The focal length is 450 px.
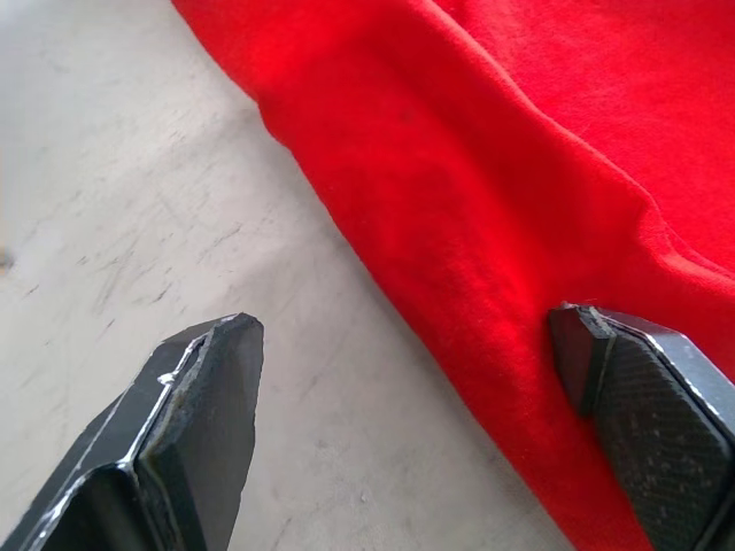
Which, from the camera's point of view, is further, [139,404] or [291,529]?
[291,529]

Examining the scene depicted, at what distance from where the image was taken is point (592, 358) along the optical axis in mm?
81

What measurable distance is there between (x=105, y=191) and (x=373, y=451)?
0.110 metres

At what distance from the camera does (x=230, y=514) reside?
75mm

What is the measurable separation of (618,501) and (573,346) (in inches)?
1.15

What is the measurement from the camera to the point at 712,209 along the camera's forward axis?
10.4 cm

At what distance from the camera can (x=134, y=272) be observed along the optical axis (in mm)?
126

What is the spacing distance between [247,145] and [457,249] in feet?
0.247

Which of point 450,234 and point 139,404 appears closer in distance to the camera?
point 139,404

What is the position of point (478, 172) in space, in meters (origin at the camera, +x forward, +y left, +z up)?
(0.108, -0.026, 0.024)

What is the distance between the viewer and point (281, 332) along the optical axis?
0.114m

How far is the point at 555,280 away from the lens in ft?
0.329

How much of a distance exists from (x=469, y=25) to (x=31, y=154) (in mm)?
145

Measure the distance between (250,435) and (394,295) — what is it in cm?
4.5

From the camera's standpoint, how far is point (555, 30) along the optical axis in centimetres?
12.8

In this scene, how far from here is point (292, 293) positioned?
117 mm

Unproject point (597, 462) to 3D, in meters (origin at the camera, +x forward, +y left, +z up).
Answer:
(0.084, -0.044, -0.036)

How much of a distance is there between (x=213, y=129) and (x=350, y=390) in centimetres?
9.2

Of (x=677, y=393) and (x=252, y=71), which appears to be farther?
(x=252, y=71)

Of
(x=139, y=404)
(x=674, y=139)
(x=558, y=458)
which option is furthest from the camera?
(x=674, y=139)

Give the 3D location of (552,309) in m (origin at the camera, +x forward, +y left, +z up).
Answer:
(0.097, -0.040, -0.008)

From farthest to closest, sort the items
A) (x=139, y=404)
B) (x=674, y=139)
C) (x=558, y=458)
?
(x=674, y=139) → (x=558, y=458) → (x=139, y=404)

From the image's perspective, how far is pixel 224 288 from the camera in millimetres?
121
